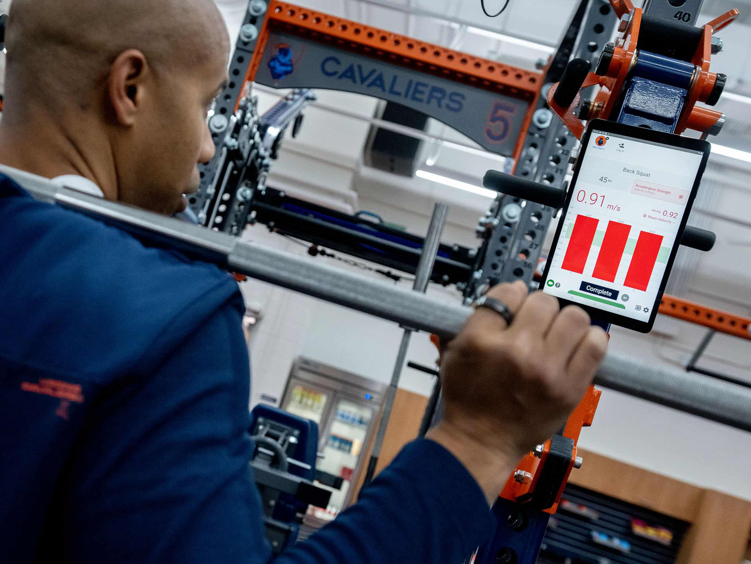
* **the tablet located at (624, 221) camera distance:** 105.9 cm
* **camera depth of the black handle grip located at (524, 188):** 110.3 cm
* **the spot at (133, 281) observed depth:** 65.1 cm
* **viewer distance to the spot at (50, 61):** 78.0 cm
